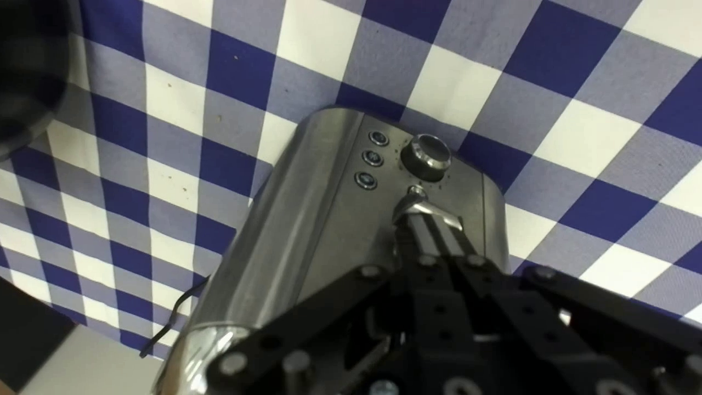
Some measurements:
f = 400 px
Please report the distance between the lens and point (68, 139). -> 0.333 metres
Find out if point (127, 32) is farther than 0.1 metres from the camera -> Yes
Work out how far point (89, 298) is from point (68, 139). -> 0.231 metres
